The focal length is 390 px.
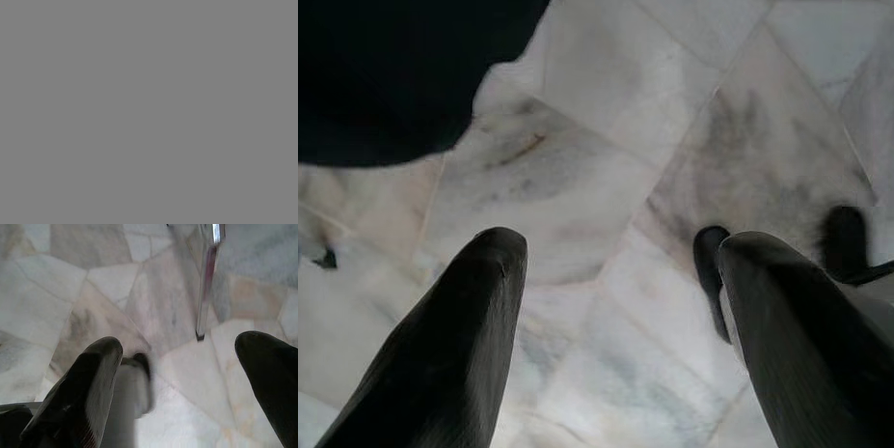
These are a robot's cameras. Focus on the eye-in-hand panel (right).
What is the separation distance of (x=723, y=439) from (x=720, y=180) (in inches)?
17.15

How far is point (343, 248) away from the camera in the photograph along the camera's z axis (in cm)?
68.4

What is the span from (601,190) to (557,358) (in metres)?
0.29

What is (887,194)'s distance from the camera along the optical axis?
0.62 metres

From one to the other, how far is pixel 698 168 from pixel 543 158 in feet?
0.83

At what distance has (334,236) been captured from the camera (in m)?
0.68

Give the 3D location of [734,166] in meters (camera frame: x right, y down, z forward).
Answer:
(0.221, -0.092, 0.626)

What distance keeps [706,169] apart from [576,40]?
29.2cm

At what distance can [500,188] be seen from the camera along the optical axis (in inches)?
25.81

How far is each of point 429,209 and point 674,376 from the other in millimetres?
500

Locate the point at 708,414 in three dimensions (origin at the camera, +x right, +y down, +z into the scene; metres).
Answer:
(0.190, 0.320, 0.662)

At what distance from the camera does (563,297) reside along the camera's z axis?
662mm

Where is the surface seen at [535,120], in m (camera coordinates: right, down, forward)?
(-0.100, -0.169, 0.642)

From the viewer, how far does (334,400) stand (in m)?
0.73

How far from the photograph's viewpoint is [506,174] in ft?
2.14

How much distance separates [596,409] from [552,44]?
61.1cm

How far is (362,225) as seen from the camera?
0.68m

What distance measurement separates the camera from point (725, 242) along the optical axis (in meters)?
0.10
